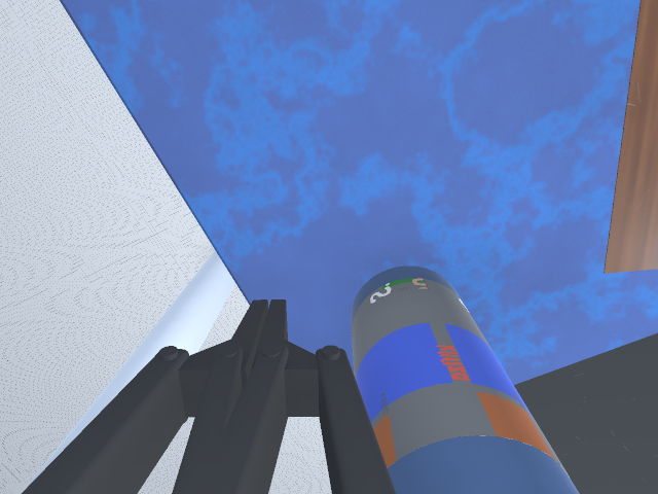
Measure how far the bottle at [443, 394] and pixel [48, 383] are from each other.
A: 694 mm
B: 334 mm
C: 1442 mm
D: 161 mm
C: 1442 mm
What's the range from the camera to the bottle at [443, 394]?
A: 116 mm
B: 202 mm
A: 116 mm
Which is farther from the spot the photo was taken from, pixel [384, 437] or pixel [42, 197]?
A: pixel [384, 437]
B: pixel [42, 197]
B: pixel [42, 197]
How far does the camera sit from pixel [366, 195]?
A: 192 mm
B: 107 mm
A: 192 mm
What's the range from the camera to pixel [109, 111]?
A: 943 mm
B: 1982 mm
A: 943 mm
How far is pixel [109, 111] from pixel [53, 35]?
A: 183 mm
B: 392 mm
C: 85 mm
A: 183 mm
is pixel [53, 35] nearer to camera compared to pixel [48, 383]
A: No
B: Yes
B: Yes
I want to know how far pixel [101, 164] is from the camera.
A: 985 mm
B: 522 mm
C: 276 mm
A: 985 mm
